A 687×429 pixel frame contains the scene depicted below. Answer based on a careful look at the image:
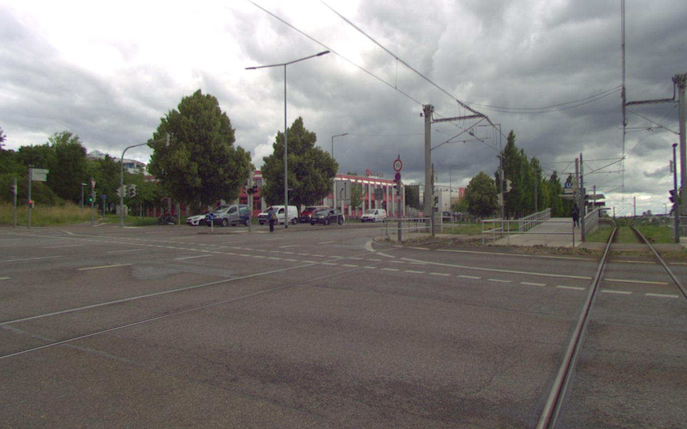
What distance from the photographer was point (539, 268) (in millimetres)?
15122

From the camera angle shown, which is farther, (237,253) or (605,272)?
(237,253)

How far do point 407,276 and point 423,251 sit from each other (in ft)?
33.2

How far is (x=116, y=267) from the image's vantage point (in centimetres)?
1691

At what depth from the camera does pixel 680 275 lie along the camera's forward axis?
42.5 ft

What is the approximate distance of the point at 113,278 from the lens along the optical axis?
550 inches

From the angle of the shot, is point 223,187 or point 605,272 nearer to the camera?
point 605,272

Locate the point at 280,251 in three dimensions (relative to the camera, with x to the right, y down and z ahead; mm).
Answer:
(-3008, 1717, 23598)

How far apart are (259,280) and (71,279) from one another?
17.4ft

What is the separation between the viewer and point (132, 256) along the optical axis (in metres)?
21.3

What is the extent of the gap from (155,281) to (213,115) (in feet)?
126

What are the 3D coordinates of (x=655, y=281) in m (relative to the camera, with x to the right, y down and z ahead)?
(7.48, 1.54, 12.05)

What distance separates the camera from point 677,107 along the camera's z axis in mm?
26391

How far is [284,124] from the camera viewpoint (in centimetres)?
3415

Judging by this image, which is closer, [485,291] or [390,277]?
[485,291]

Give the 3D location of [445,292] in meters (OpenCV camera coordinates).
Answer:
(2.20, 1.63, 10.81)

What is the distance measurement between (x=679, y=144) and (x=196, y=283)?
26.1 meters

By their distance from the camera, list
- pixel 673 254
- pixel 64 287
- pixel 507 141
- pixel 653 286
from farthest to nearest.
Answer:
pixel 507 141 > pixel 673 254 > pixel 64 287 > pixel 653 286

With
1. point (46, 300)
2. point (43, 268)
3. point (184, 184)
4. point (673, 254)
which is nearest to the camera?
point (46, 300)

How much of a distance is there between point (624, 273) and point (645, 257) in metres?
5.82

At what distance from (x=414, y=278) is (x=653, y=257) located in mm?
10612

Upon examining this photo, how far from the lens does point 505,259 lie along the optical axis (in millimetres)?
18345

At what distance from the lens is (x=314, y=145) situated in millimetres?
59948
